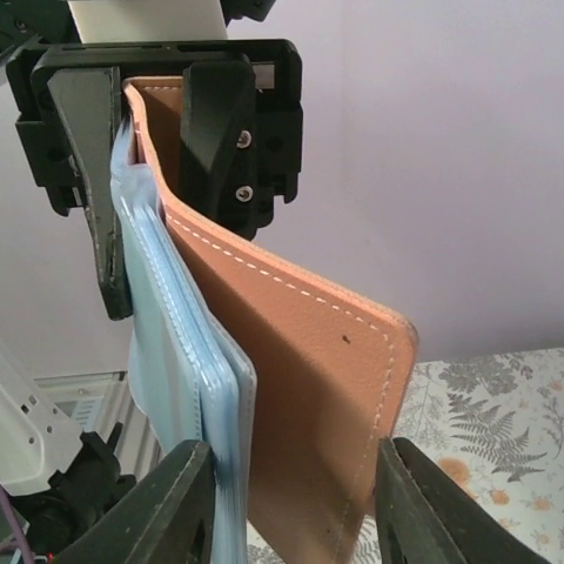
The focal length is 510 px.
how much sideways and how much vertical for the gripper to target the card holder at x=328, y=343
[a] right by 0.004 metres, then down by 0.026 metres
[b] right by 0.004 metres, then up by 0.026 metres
b
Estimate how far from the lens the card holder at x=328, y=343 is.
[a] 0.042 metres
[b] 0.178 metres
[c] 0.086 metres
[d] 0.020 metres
c
